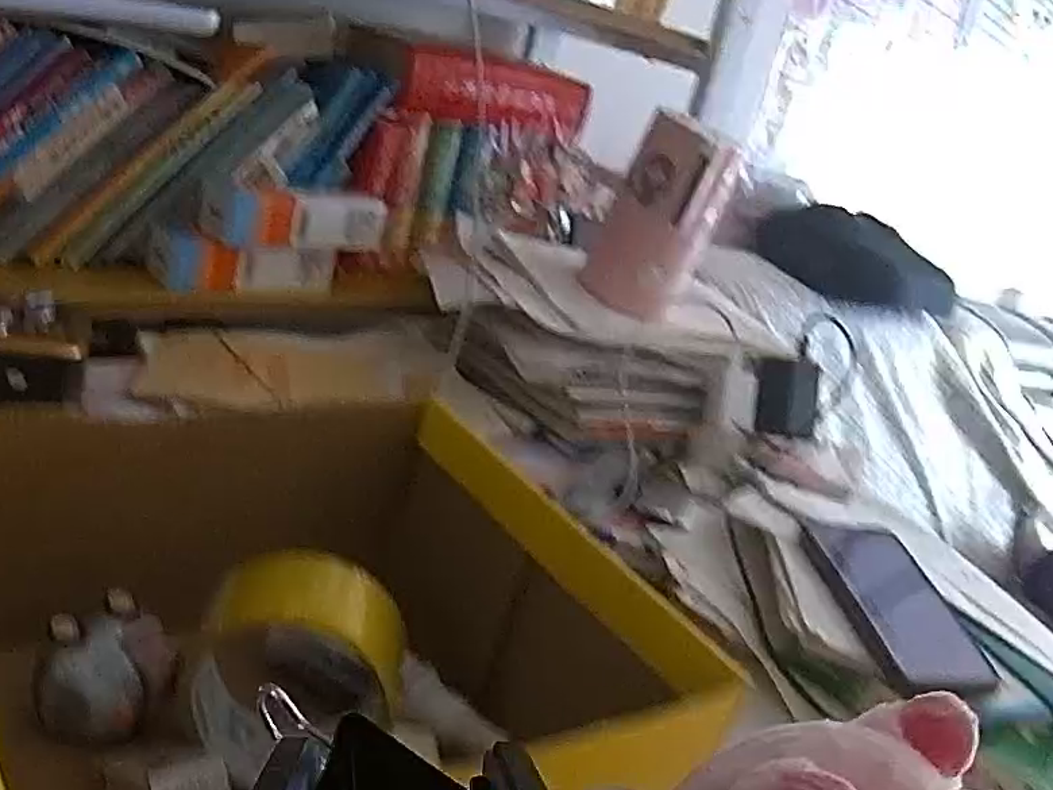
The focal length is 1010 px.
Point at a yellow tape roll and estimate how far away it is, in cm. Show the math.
Position in the image: (315, 593)
Edge pixels: (225, 576), (403, 652)
Span in pixels = √((403 − 225)² + (652 − 576)²) = 194 px
Actual span ≈ 7.2 cm
Depth = focal length × actual span ÷ span in pixels = 1010 × 7.2 ÷ 194 = 37.5 cm
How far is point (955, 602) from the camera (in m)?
0.561
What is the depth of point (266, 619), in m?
0.349
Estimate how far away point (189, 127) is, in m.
0.738
